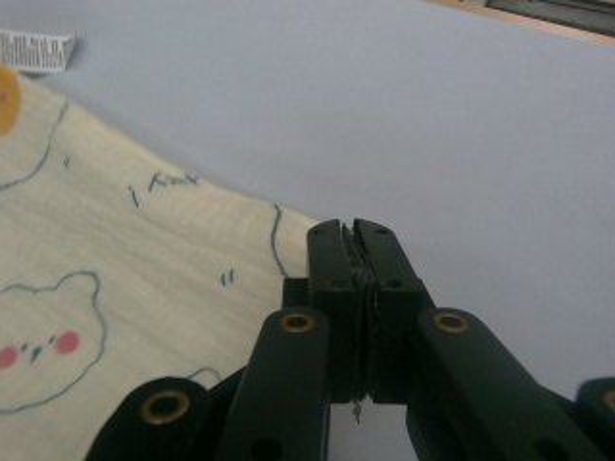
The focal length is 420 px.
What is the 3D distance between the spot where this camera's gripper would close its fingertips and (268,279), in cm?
4.7

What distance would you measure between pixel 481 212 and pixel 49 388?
17.2 cm

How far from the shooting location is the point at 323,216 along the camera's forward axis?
0.172 m

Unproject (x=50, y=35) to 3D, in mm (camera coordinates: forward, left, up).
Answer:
(250, 154, 117)

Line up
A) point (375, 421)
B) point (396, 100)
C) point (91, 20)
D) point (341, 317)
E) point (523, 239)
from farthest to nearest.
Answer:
1. point (91, 20)
2. point (396, 100)
3. point (523, 239)
4. point (375, 421)
5. point (341, 317)

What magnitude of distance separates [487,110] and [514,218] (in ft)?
0.195

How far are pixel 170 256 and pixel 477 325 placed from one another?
0.124 m

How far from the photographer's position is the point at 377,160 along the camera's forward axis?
7.27 inches

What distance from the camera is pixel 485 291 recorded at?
0.496 ft

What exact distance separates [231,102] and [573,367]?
0.598 ft

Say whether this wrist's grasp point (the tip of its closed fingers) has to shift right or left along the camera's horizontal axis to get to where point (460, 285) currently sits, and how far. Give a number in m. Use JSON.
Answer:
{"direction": "right", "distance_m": 0.046}

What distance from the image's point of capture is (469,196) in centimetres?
17.2

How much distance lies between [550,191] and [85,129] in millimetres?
200

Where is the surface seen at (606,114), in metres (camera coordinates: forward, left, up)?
(0.189, -0.137, 0.053)

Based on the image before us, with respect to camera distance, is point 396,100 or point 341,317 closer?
point 341,317

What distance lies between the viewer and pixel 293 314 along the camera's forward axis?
7.4cm

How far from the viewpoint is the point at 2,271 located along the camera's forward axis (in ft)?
0.551

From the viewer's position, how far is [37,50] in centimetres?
24.1

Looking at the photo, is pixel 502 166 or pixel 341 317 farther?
pixel 502 166

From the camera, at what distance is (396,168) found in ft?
0.597

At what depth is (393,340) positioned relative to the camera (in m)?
0.078

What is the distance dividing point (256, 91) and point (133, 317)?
12.5cm

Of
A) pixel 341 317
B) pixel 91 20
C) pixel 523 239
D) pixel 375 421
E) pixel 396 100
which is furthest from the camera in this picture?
pixel 91 20

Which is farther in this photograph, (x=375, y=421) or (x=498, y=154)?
(x=498, y=154)

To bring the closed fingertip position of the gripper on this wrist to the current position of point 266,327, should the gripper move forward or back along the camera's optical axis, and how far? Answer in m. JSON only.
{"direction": "back", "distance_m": 0.042}

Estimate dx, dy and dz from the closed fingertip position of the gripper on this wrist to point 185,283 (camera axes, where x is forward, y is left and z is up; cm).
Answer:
(4.4, 5.5, -1.3)

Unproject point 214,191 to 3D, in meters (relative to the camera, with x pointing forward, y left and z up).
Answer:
(0.172, 0.038, 0.016)
